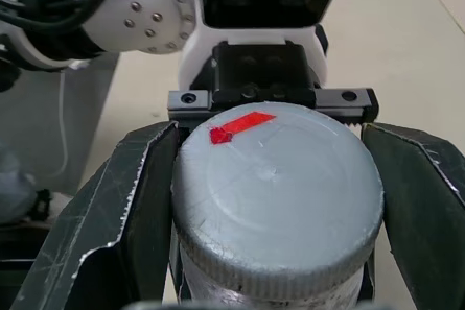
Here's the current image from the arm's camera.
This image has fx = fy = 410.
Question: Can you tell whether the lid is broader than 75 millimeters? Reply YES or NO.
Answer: NO

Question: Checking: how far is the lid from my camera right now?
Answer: Around 85 millimeters.

